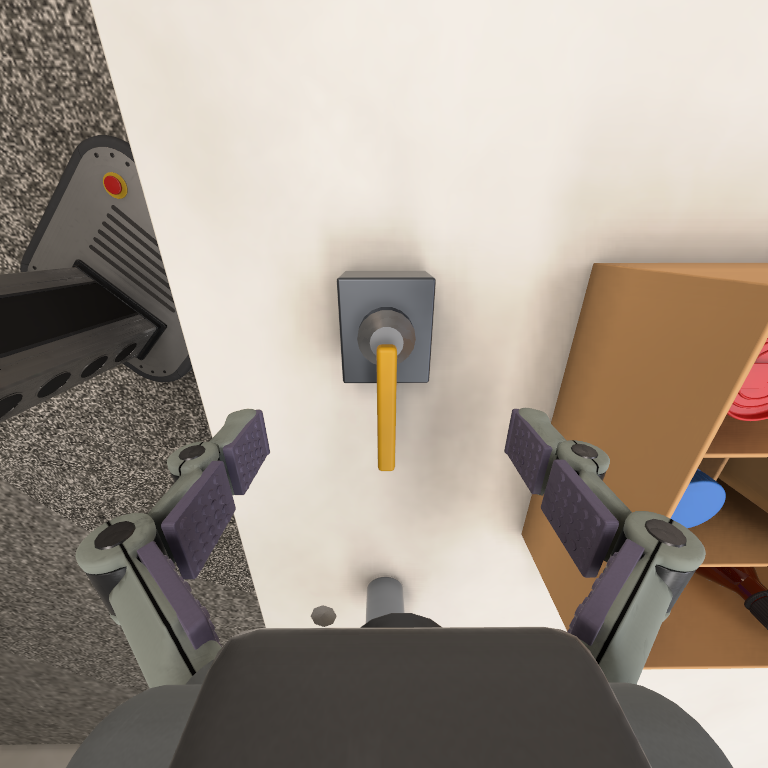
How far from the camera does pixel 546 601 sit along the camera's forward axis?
397mm

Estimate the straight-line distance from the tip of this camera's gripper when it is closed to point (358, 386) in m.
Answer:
0.131

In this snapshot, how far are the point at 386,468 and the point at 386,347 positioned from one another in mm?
86

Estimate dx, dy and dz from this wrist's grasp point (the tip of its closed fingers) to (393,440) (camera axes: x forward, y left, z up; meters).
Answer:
(0.065, -0.005, -0.017)

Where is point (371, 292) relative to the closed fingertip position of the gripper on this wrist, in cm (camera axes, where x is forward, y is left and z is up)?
(5.1, 0.9, 7.6)

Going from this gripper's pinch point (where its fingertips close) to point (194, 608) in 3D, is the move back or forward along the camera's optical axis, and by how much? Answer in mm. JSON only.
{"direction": "back", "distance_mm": 77}

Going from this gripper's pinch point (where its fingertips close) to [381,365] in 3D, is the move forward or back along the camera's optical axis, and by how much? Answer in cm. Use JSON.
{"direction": "forward", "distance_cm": 4.2}

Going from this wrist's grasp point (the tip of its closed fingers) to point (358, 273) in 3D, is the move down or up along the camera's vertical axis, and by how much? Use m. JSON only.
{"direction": "up", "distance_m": 0.094}

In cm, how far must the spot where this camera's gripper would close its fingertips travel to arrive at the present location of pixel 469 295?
14.4

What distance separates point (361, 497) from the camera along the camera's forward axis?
12.59 inches

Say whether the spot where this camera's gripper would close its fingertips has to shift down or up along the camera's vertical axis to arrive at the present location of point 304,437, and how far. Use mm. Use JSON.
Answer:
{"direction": "down", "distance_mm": 29}

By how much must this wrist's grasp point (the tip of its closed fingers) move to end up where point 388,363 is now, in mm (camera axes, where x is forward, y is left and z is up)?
(42, -1, 32)

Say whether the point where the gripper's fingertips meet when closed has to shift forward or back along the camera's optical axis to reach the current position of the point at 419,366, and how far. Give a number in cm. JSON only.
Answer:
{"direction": "forward", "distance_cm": 7.2}

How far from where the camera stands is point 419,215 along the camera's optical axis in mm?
212

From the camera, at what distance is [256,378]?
0.860 ft

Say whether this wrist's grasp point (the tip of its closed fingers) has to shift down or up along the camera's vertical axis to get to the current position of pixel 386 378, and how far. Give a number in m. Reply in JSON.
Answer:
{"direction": "up", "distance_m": 0.024}

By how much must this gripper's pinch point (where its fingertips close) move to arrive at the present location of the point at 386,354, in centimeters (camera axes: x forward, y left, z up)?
(3.9, 0.0, 3.7)

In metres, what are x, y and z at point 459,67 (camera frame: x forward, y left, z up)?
(0.180, -0.044, 0.183)

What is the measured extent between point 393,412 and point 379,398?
0.043 feet
